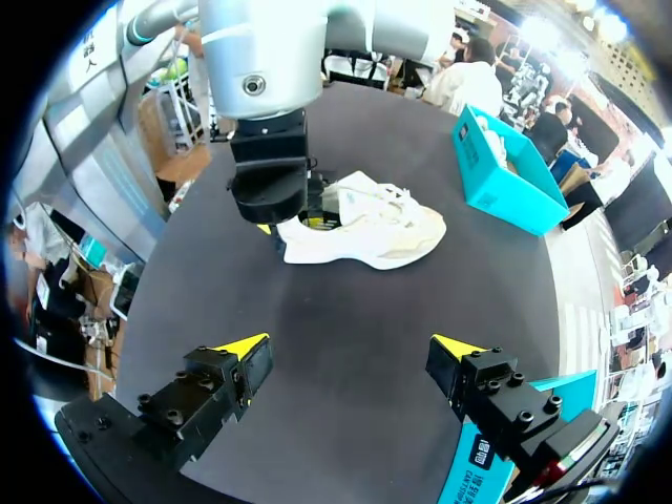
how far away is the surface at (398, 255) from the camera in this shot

Approx. 352 millimeters

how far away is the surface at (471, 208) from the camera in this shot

Approx. 476 millimeters

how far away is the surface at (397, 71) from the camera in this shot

Approx. 1868 millimeters

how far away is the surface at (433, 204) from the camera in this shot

Approx. 457 millimeters

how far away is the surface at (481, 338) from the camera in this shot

Approx. 336 millimeters

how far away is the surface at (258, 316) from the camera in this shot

Approx. 308 millimeters

